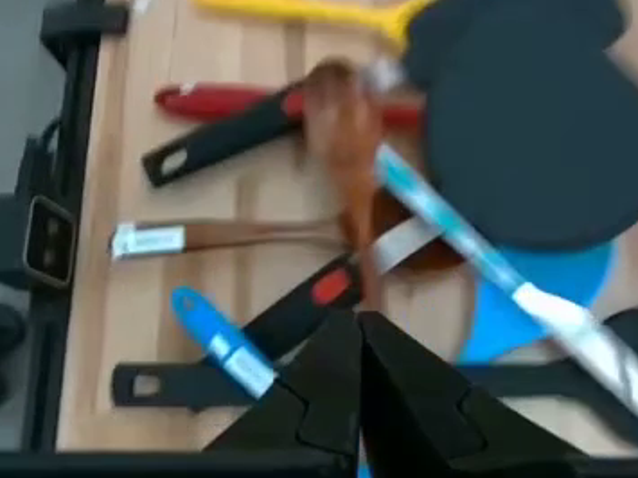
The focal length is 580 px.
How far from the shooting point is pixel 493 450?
5.8 cm

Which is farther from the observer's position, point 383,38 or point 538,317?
point 383,38

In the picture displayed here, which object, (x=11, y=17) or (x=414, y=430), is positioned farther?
(x=11, y=17)

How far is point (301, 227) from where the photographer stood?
1.117 feet

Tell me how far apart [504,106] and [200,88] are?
0.184m

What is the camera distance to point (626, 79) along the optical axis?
0.916ft

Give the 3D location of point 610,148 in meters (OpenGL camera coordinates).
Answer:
(0.140, 0.044, -0.284)

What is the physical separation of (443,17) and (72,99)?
0.811ft

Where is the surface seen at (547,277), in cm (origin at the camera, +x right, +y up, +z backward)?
(12.1, -2.0, -31.2)

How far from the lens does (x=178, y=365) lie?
312mm

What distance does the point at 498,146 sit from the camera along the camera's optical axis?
31.1 centimetres

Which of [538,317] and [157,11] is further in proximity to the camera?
[157,11]

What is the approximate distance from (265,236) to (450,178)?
107mm

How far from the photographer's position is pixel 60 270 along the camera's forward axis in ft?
1.090

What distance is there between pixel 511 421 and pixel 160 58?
380mm

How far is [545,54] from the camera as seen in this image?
11.63 inches

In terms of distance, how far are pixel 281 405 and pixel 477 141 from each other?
274 millimetres

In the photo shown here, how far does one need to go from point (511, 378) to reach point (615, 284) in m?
0.082

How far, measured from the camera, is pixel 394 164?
329 millimetres

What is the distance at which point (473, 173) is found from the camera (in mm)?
318

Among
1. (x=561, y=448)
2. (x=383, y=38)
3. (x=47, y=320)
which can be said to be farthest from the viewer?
(x=383, y=38)

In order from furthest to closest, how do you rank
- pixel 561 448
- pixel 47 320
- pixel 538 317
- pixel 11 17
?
pixel 11 17, pixel 47 320, pixel 538 317, pixel 561 448

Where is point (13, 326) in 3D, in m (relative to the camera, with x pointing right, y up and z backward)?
(-0.618, -0.176, -1.161)
